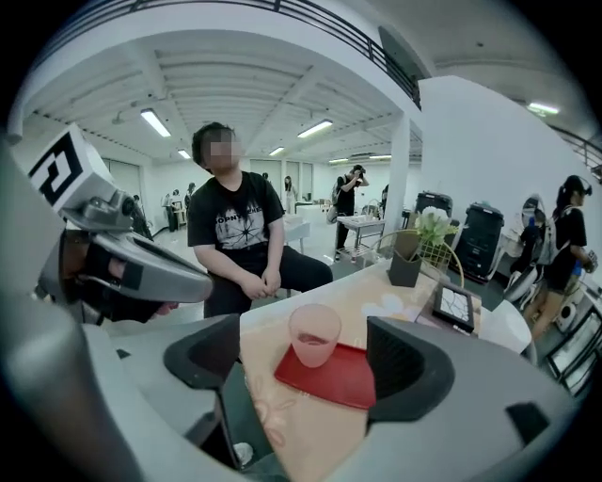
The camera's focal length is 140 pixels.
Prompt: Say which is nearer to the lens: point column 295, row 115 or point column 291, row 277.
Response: Point column 291, row 277.

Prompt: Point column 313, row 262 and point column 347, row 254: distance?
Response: About 5.4 ft.

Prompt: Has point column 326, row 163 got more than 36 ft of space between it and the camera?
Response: No.

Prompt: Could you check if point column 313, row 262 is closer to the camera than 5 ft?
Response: Yes.

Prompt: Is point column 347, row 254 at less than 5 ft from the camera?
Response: No.

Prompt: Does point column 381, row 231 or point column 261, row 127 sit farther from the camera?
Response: Point column 261, row 127.

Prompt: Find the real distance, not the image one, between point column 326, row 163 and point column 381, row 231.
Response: About 11.3 ft.

